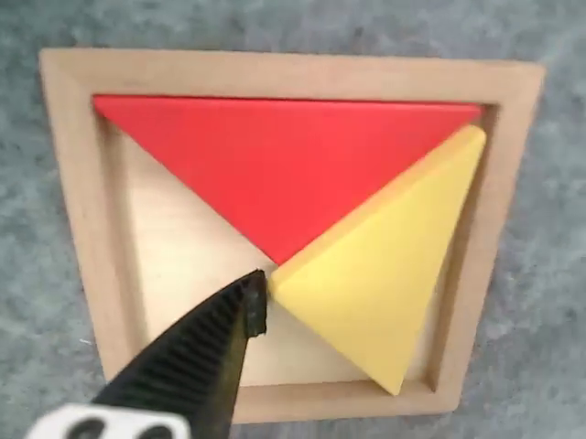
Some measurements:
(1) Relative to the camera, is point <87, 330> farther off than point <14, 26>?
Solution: Yes
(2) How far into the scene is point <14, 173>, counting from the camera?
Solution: 11.4 cm
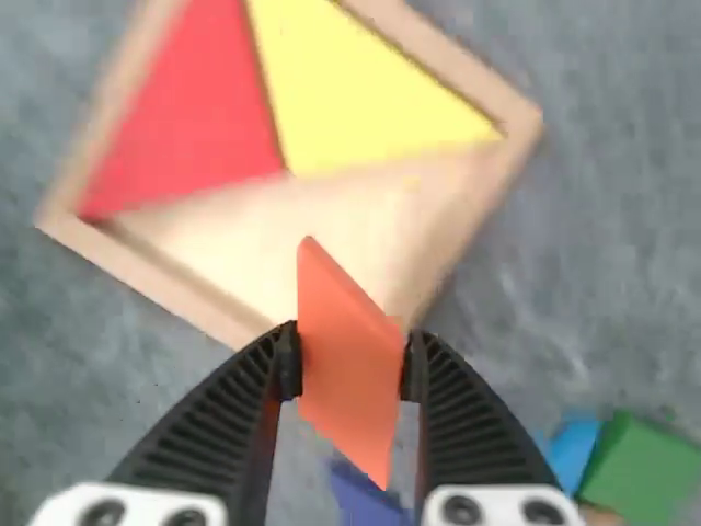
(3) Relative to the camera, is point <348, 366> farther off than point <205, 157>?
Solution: No
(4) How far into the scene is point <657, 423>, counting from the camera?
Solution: 19.0 cm
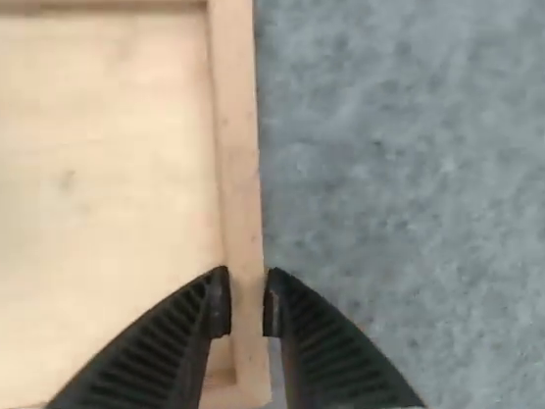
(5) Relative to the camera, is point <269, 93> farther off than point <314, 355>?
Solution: Yes
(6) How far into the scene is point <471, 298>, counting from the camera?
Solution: 17.4 cm
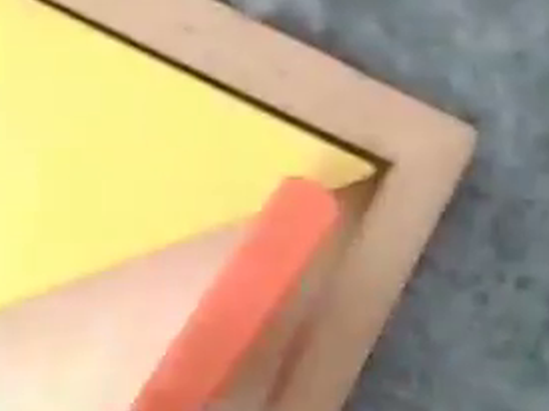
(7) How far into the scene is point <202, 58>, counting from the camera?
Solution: 13.7 cm
